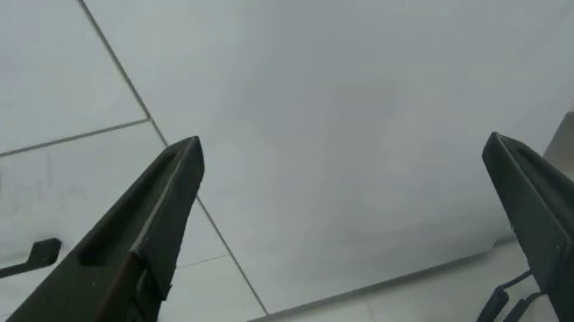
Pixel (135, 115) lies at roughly 0.266 m from the camera.
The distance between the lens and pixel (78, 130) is 0.266 m.
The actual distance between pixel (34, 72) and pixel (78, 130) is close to 0.048 m.
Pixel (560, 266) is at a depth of 0.083 m.
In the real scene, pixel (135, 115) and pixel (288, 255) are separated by 0.264 m, point to point.
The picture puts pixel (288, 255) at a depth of 0.461 m.
